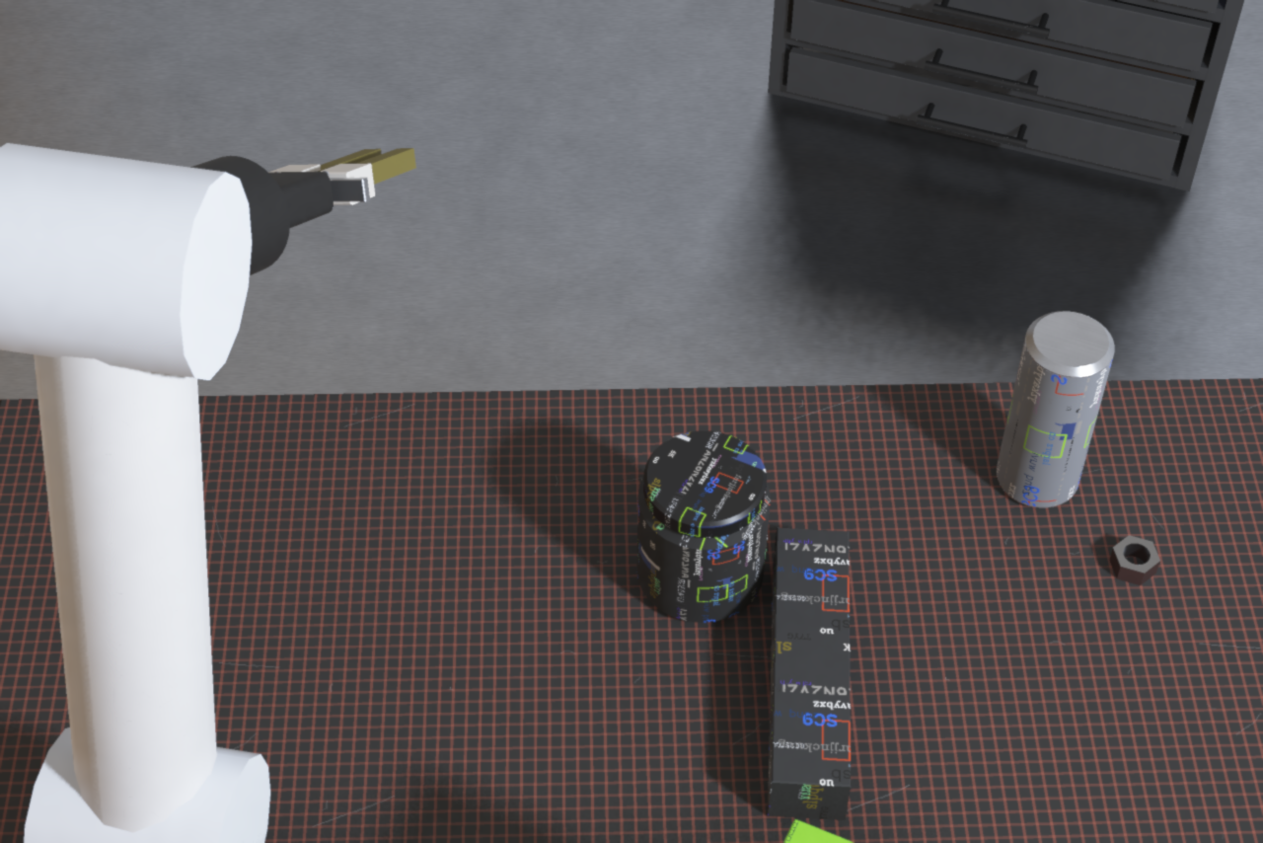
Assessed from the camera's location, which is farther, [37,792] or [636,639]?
[636,639]

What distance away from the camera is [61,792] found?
101.5cm

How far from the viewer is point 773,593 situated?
128.8cm

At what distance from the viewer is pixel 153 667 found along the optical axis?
0.96 meters

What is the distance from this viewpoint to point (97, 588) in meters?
0.94

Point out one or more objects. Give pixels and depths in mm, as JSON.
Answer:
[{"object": "jar", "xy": [703, 526], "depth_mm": 1210}, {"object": "can", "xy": [1054, 408], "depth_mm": 1266}]

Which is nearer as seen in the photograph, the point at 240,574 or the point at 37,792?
the point at 37,792

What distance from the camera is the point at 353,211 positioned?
2478 millimetres

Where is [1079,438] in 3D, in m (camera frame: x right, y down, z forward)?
(0.275, 0.011, 1.292)

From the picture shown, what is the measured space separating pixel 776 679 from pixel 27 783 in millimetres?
435

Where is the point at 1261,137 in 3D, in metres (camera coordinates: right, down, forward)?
(0.770, -0.347, 2.571)

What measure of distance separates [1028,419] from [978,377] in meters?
1.04

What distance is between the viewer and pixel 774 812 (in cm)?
119.4

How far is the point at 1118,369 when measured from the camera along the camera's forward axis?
2.32 meters

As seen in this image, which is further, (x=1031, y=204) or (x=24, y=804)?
(x=1031, y=204)

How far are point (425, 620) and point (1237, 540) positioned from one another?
0.51m

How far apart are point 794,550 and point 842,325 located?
111.7 centimetres

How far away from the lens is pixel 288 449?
1371 mm
